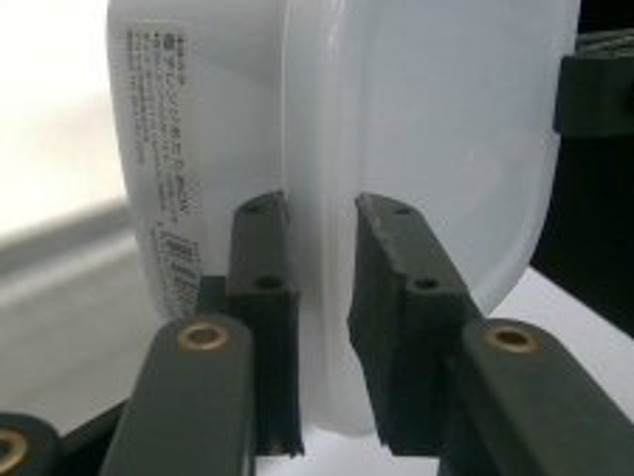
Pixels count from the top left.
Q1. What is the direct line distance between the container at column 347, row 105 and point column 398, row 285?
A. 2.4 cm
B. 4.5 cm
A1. B

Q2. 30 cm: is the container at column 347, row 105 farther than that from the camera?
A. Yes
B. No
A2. B

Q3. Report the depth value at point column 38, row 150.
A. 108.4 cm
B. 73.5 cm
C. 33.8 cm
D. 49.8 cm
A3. D

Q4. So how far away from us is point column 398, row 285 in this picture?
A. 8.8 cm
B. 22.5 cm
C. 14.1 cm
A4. A

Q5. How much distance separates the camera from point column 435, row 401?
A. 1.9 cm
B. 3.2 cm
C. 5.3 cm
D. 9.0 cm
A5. D

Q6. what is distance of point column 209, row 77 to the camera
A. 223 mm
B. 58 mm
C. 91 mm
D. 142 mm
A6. D

